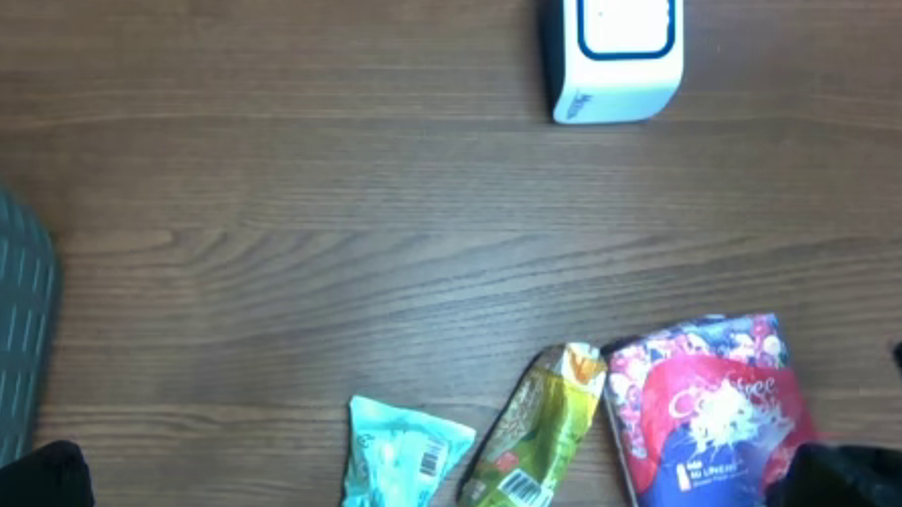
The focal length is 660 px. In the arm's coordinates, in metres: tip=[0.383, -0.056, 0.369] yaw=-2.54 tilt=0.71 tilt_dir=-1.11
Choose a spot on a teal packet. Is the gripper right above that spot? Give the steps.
Teal packet: at (410, 447)
Where the gripper would land: (362, 425)
Offset right in the picture ~ 0.031 m
Offset up in the picture ~ -0.013 m
Picture right, in the arm's axes = (cos(yaw), sin(yaw)) = (cos(-2.54), sin(-2.54)) = (-0.824, -0.566)
Picture up, in the arm's axes = (-sin(yaw), cos(yaw)) = (0.566, -0.824)
Move = offset right * picture right + offset up * picture up = 0.031 * (-0.824, -0.566) + (-0.013) * (0.566, -0.824) = (-0.033, -0.007) m
New position = tip + move = (0.383, -0.056) + (-0.033, -0.007) = (0.350, -0.063) m
Length of the move = sqrt((-0.033)**2 + (-0.007)**2) = 0.034 m
Lined up (within 0.02 m)? 0.034 >= 0.02, so no
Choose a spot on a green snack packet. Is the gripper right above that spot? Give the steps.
Green snack packet: at (546, 420)
Where the gripper would land: (362, 425)
Offset right in the picture ~ 0.116 m
Offset up in the picture ~ 0.005 m
Picture right, in the arm's axes = (cos(yaw), sin(yaw)) = (cos(-2.54), sin(-2.54)) = (-0.824, -0.566)
Picture up, in the arm's axes = (-sin(yaw), cos(yaw)) = (0.566, -0.824)
Move = offset right * picture right + offset up * picture up = 0.116 * (-0.824, -0.566) + 0.005 * (0.566, -0.824) = (-0.093, -0.070) m
New position = tip + move = (0.383, -0.056) + (-0.093, -0.070) = (0.290, -0.126) m
Length of the move = sqrt((-0.093)**2 + (-0.070)**2) = 0.116 m
Lined up (within 0.02 m)? 0.116 >= 0.02, so no
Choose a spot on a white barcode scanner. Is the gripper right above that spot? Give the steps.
White barcode scanner: at (613, 3)
Where the gripper would land: (362, 425)
Offset right in the picture ~ 0.166 m
Offset up in the picture ~ 0.293 m
Picture right, in the arm's axes = (cos(yaw), sin(yaw)) = (cos(-2.54), sin(-2.54)) = (-0.824, -0.566)
Picture up, in the arm's axes = (-sin(yaw), cos(yaw)) = (0.566, -0.824)
Move = offset right * picture right + offset up * picture up = 0.166 * (-0.824, -0.566) + 0.293 * (0.566, -0.824) = (0.029, -0.335) m
New position = tip + move = (0.383, -0.056) + (0.029, -0.335) = (0.412, -0.391) m
Length of the move = sqrt(0.029**2 + (-0.335)**2) = 0.336 m
Lined up (within 0.02 m)? 0.336 >= 0.02, so no
